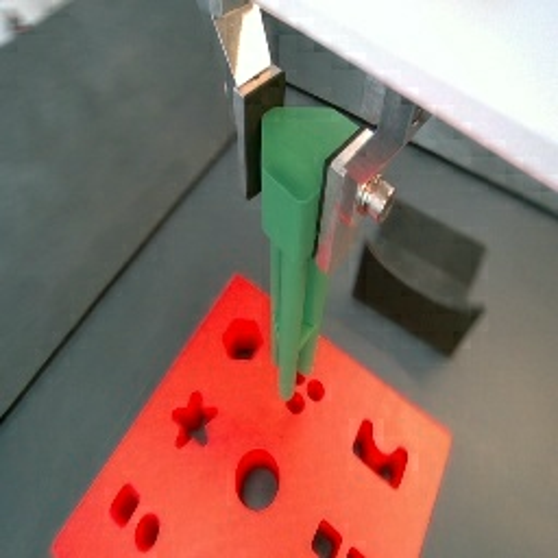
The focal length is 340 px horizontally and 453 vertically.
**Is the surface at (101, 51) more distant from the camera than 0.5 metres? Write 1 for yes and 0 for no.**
0

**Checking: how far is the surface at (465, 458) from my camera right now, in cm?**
Approx. 32.3 centimetres.

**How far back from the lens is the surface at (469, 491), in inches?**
Approx. 12.2 inches.

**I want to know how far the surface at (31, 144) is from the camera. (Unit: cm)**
Approx. 35.6 centimetres.

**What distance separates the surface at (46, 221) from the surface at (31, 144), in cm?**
Approx. 6.1 centimetres.

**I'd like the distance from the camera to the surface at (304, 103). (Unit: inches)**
Approx. 22.3 inches.

